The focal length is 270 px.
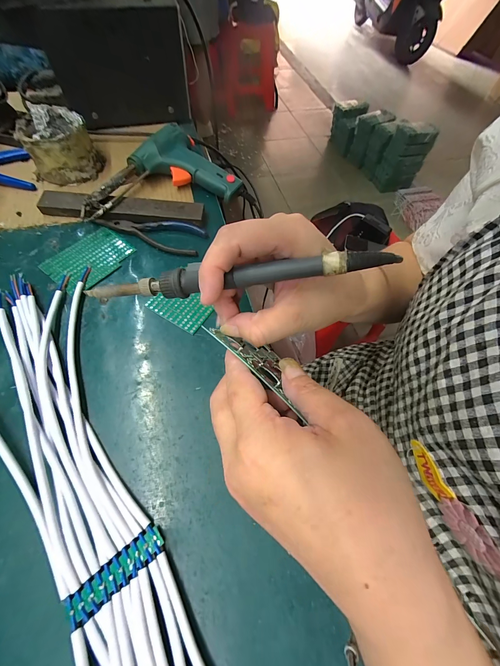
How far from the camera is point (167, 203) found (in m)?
0.358

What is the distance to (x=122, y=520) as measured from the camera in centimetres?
20.6

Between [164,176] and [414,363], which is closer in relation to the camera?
[414,363]

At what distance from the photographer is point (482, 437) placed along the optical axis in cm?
13.2

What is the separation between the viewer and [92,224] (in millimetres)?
357

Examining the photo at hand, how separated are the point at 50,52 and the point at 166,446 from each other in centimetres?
53.0

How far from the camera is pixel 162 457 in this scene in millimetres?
231

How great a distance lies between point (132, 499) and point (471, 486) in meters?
0.231

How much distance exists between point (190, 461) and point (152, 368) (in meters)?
0.096

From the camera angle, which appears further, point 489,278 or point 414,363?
point 414,363

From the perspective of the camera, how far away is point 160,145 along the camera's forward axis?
373 millimetres

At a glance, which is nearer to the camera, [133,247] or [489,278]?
[489,278]

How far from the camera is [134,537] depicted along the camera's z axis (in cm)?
20.0

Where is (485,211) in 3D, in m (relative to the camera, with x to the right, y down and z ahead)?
(0.170, -0.088, 0.194)

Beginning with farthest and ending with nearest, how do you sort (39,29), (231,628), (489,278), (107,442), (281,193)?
1. (281,193)
2. (39,29)
3. (107,442)
4. (231,628)
5. (489,278)

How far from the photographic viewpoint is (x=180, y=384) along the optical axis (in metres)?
0.262

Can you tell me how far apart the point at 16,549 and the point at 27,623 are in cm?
4.6

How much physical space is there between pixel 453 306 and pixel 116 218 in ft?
1.250

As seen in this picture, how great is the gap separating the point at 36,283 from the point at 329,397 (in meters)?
0.351

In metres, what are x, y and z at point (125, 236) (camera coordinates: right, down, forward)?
(-0.163, -0.126, 0.351)

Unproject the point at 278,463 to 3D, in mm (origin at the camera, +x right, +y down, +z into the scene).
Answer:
(12, 53, 109)

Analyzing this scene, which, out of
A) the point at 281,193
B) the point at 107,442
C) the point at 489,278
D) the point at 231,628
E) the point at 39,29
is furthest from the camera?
the point at 281,193

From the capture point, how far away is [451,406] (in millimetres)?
153
